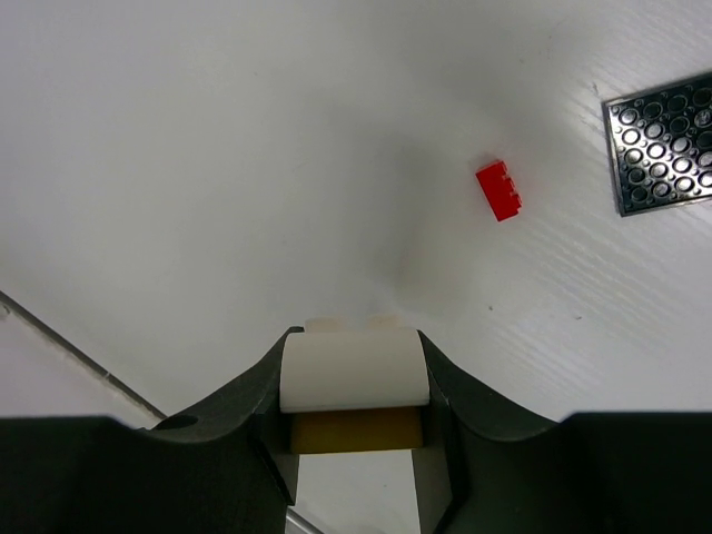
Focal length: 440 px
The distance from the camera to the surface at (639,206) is 7 in.
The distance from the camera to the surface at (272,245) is 10 in.
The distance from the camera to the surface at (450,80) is 7 in.
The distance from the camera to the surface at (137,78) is 9 in.
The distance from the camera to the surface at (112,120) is 10 in.
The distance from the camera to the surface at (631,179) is 7 in.
